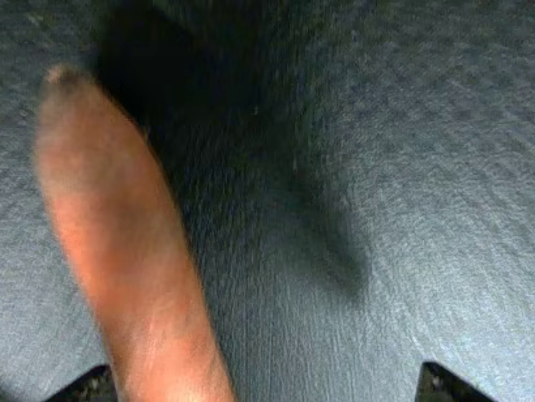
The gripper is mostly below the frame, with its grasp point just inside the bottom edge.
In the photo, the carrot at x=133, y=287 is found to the left of the gripper.
